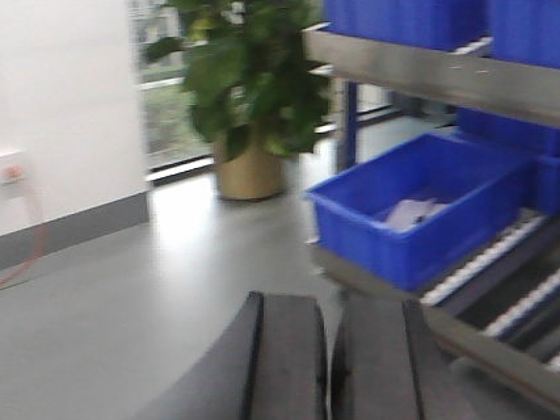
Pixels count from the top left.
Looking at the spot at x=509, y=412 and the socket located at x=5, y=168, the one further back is the socket located at x=5, y=168.
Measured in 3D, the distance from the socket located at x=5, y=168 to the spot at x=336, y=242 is 1.1 m.
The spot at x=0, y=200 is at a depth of 2.1 m.
